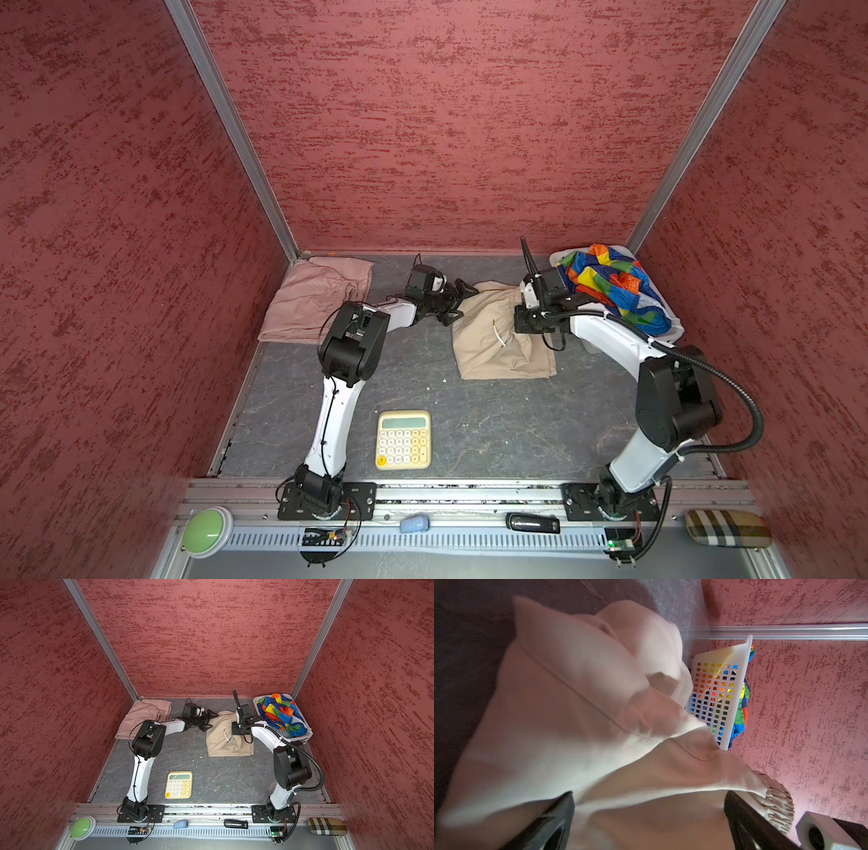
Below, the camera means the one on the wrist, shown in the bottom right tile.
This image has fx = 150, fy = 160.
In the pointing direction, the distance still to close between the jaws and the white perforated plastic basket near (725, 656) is 0.238 m.
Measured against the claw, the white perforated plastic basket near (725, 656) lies right.
